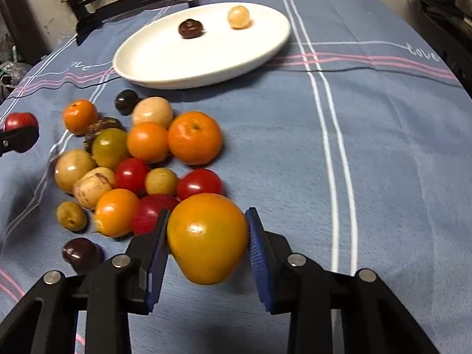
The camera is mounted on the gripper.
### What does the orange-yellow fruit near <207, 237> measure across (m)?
About 0.037m.

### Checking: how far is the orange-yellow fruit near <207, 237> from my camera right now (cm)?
About 9.5cm.

